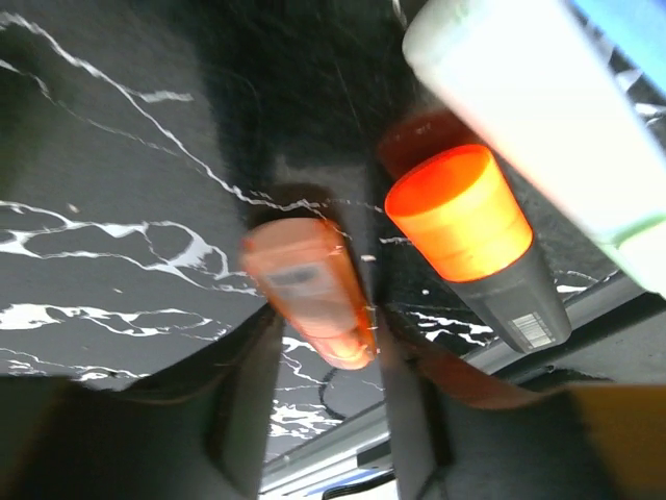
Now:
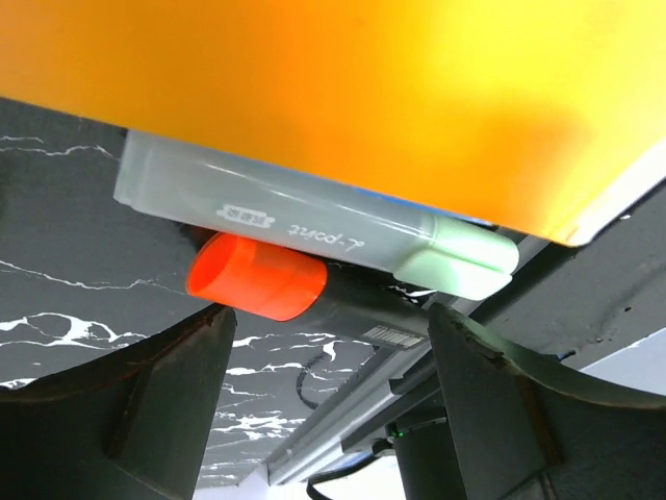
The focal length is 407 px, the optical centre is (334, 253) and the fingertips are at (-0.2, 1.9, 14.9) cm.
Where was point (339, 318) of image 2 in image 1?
[517, 291]
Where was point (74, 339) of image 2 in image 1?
[179, 266]
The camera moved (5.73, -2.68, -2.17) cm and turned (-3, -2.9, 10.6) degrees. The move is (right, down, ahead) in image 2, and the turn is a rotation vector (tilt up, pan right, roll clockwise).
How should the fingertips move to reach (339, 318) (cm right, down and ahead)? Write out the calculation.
In image 1: (517, 291)
Lens distortion: small
Corrected for the turn = (517, 291) rotated by (3, 2.9, -10.6) degrees = (544, 233)
Disparity in x = 544 - 339 = 205 px
Pixels from centre = 544 - 334 = 210 px
Depth = (focal length * move right - pixels from centre * move ahead) / disparity = (407 * 5.73 - 210 * (-2.17)) / 205 = (2332.11 - (-455.7)) / 205 = 2787.81 / 205 = 13.6 cm
Right of the camera = (x - centre x) * depth / focal length = (339 - 334) * 13.6 / 407 = 0.2 cm
Down from the camera = (y - centre y) * depth / focal length = (318 - 253) * 13.6 / 407 = 2.2 cm
From the fingertips = (right, down, depth) - fingertips = (0.2, 2.2, 13.6) - (-0.2, 1.9, 14.9) = (0.4, 0.3, -1.3) cm
Between the fingers? yes
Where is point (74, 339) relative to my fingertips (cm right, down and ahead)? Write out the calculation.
In image 1: (179, 266)
Lens distortion: small
Corrected for the turn = (179, 266) rotated by (3, 2.9, -10.6) degrees = (205, 271)
Disparity in x = 205 - 74 = 131 px
Pixels from centre = 205 - 334 = -129 px
Depth = (focal length * move right - pixels from centre * move ahead) / disparity = (407 * 5.73 - (-129) * (-2.17)) / 131 = (2332.11 - 279.93) / 131 = 2052.18 / 131 = 15.7 cm
Right of the camera = (x - centre x) * depth / focal length = (74 - 334) * 15.7 / 407 = -10.0 cm
Down from the camera = (y - centre y) * depth / focal length = (339 - 253) * 15.7 / 407 = 3.3 cm
From the fingertips = (right, down, depth) - fingertips = (-10.0, 3.3, 15.7) - (-0.2, 1.9, 14.9) = (-9.8, 1.4, 0.8) cm
Between the fingers? no
